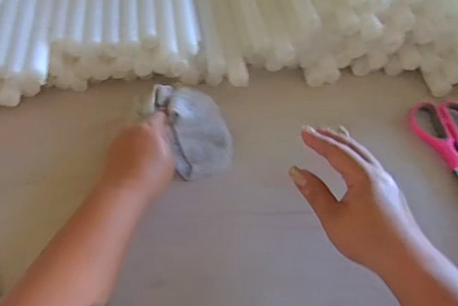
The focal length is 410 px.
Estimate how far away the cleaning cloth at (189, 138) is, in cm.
48.1
